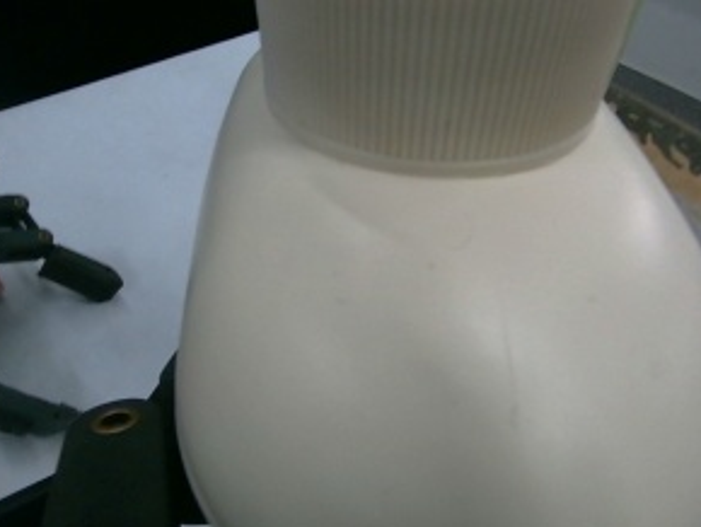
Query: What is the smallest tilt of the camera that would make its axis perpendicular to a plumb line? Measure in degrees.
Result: ~49°
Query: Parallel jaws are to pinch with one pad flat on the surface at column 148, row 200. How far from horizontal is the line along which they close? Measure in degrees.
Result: ~90°
